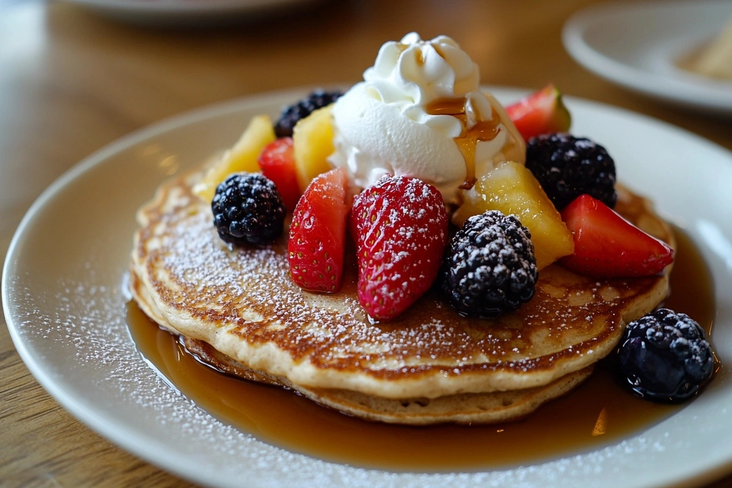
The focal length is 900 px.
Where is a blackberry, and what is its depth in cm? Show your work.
Pixel: (490, 265)
Endpoints: (470, 315), (509, 215)
Apparent size = sqrt((509 - 470)^2 + (315 - 215)^2) = 107 px
True size: about 2.4 cm
Depth = focal length * true size / apparent size = 900 * 2.4 / 107 = 20.2 cm
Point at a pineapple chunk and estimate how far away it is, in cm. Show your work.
Pixel: (524, 206)
Endpoints: (480, 179), (574, 249)
Apparent size = sqrt((574 - 480)^2 + (249 - 179)^2) = 117 px
True size: about 2.9 cm
Depth = focal length * true size / apparent size = 900 * 2.9 / 117 = 22.3 cm
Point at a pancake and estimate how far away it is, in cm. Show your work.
Pixel: (365, 349)
Endpoints: (135, 290), (607, 352)
Apparent size = sqrt((607 - 135)^2 + (352 - 290)^2) = 476 px
True size: about 11.3 cm
Depth = focal length * true size / apparent size = 900 * 11.3 / 476 = 21.4 cm
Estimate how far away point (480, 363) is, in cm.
20.3
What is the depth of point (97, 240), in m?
0.266
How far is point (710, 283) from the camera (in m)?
0.247
